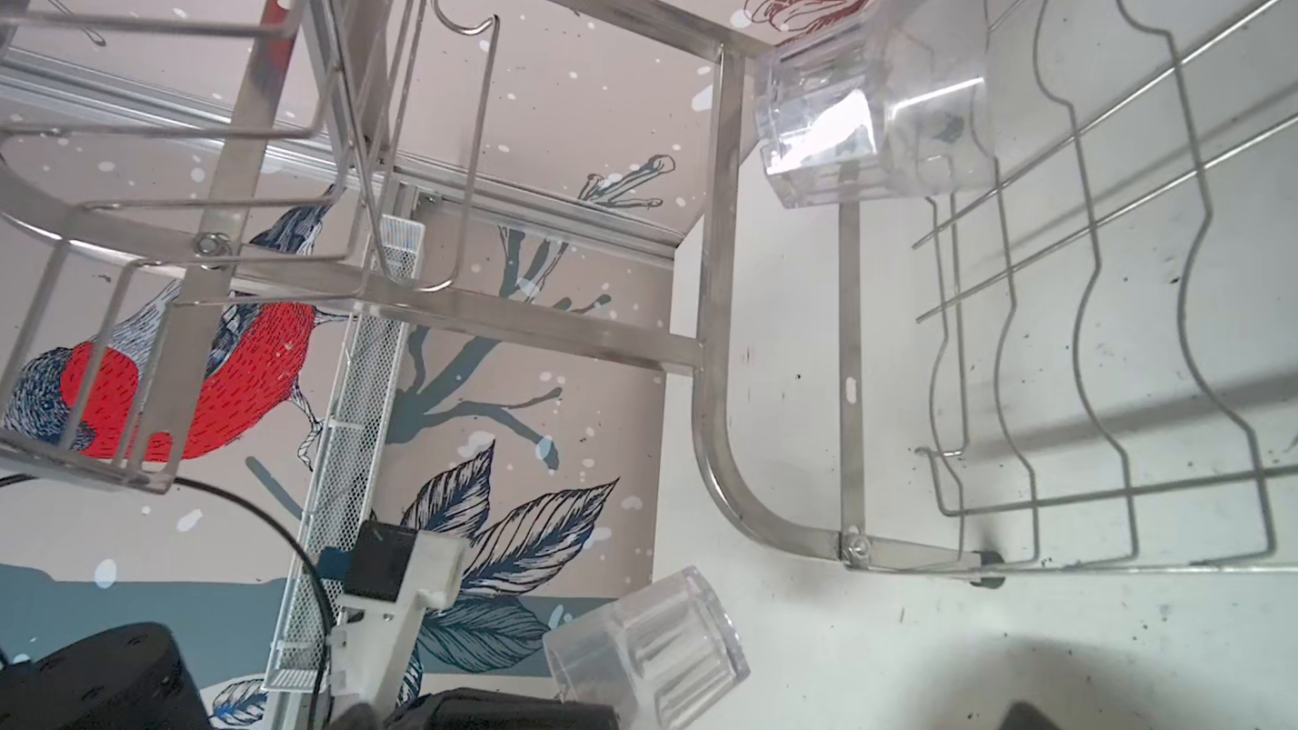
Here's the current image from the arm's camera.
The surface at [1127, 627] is 0 mm above the work surface.
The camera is 242 mm above the work surface.
